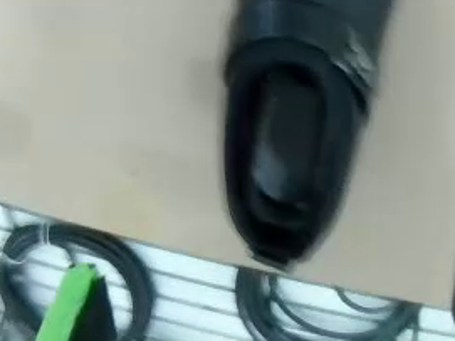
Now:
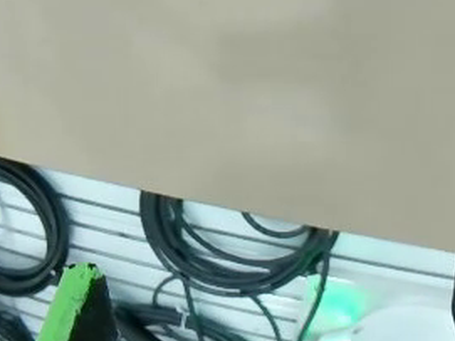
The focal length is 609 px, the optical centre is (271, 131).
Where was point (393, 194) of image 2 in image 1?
out of view
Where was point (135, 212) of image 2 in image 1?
[229, 288]
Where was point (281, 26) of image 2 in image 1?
[443, 138]
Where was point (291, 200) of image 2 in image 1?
[428, 286]
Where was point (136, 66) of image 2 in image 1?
hidden
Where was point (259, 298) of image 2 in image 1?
out of view
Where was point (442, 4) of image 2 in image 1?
out of view
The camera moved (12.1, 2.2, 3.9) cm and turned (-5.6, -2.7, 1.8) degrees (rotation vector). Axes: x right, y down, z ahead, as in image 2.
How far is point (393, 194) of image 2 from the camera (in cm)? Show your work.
Same point in image 1: out of view, so can't triangulate
Estimated depth ≈ 35.9 cm
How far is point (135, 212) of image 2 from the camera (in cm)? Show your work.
Same point in image 1: (229, 288)
Lens distortion: small
Corrected for the turn = (229, 288) rotated by (5.6, 2.7, -1.8) degrees = (262, 226)
Disparity in x = 262 − 135 = 127 px
Pixels from centre = 262 − 271 = -9 px
Depth = (focal length × move right − pixels from centre × move ahead) ÷ disparity = (609 × 12.1 − (-9) × 3.9) ÷ 127 = (7368.9 − (-35.1)) ÷ 127 = 7404 ÷ 127 = 58.3 cm
